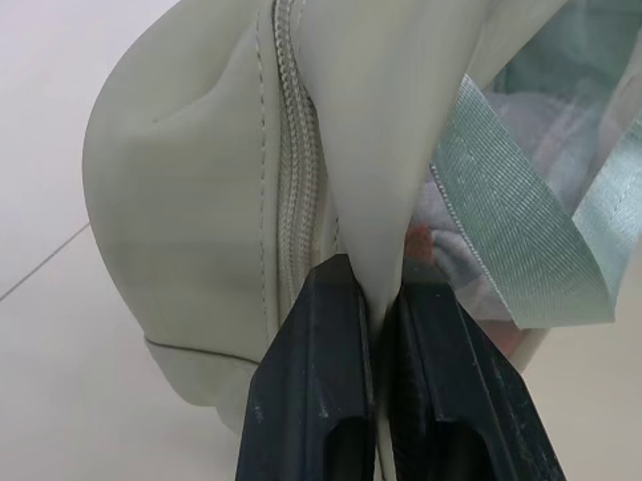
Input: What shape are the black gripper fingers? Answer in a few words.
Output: Tapered, narrower at the tips
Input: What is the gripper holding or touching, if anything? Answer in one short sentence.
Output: It is pinching a fold of pale grey-green bag material.
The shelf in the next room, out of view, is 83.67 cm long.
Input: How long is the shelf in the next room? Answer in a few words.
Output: 83.67 cm
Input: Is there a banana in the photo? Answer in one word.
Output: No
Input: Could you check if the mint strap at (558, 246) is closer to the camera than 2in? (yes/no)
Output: no
